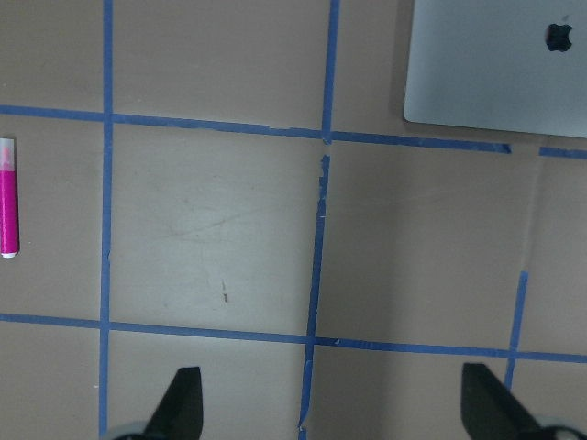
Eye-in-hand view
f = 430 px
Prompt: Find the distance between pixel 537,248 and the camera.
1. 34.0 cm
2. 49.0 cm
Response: 2

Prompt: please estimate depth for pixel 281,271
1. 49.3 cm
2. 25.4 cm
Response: 1

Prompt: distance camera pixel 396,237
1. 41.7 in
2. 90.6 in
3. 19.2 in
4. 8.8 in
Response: 3

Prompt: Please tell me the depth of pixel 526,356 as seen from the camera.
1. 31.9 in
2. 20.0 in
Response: 2

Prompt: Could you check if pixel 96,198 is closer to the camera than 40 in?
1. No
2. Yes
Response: 2

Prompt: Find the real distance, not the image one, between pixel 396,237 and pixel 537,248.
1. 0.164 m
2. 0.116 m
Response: 1

